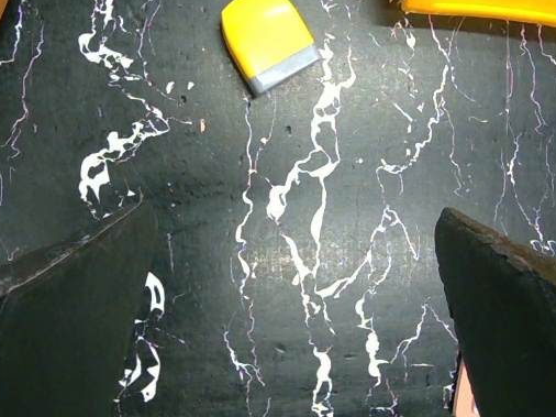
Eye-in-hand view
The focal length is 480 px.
1. Determine if the end effector, advanced 100 millimetres along its pointing direction, would still be short of the small yellow-and-white block. Answer yes or no.
yes
2. hand lined up w/ the small yellow-and-white block to within 46 millimetres? Answer yes or no.
yes
